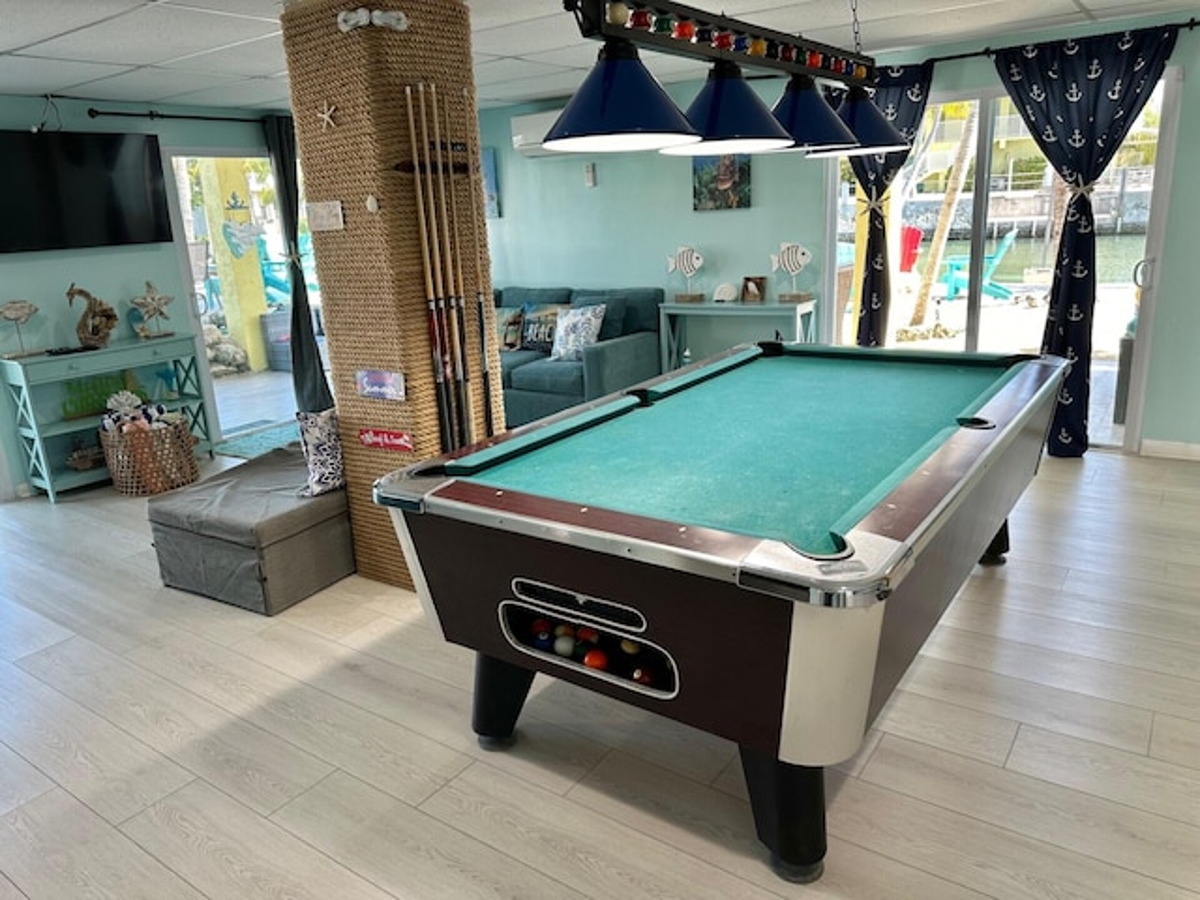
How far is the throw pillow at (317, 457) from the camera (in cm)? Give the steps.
Opposite edges: (318, 411), (324, 494)
Physical size ≈ 34.6 cm
Size in the image = sqrt((324 - 318)^2 + (494 - 411)^2) = 83 px
Focal length ≈ 850 px
Depth = focal length * physical size / size in the image = 850 * 34.6 / 83 = 354.3 cm
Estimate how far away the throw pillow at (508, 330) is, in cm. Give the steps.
Opposite edges: (510, 307), (511, 349)
Physical size ≈ 30.7 cm
Size in the image = sqrt((511 - 510)^2 + (349 - 307)^2) = 42 px
Depth = focal length * physical size / size in the image = 850 * 30.7 / 42 = 621.3 cm
